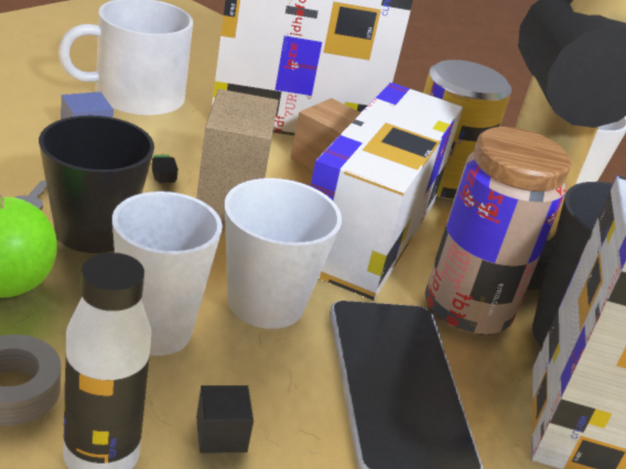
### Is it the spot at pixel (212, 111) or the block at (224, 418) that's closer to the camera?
the block at (224, 418)

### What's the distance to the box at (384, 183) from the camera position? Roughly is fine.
606 millimeters

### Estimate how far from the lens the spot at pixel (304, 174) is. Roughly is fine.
792 millimeters

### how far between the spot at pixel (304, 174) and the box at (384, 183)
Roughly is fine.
195 millimeters

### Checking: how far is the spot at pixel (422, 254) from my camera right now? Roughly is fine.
719 millimeters

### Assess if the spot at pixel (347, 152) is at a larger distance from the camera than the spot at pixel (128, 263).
yes

